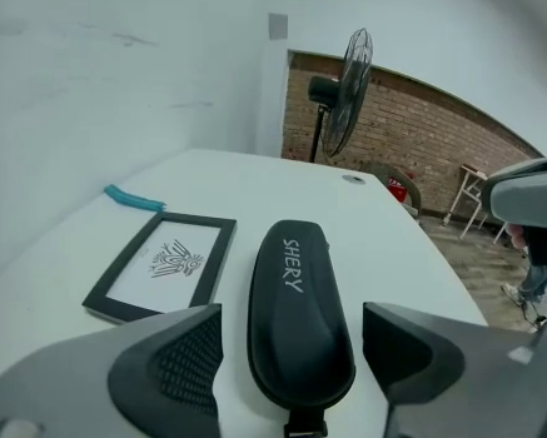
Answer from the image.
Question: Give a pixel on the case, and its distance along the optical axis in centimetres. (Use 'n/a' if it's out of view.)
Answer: (x=301, y=302), 10.9 centimetres

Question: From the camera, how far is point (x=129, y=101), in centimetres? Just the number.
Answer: 29.6

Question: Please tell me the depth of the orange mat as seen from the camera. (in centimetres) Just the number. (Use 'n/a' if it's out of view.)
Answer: n/a

